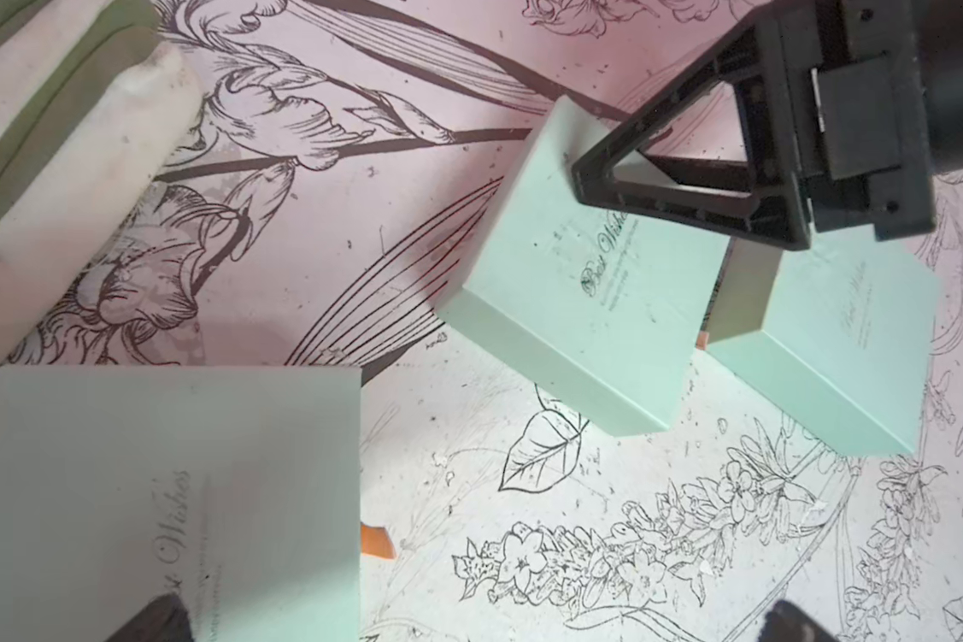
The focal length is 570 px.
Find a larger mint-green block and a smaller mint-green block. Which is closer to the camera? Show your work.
Larger mint-green block: at (582, 289), depth ≈ 20.8 cm
Smaller mint-green block: at (821, 318), depth ≈ 24.6 cm
Comparison: 20.8 < 24.6
Closer: larger mint-green block
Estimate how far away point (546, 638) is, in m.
0.21
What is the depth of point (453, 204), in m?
0.24
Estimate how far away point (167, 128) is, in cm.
19.2
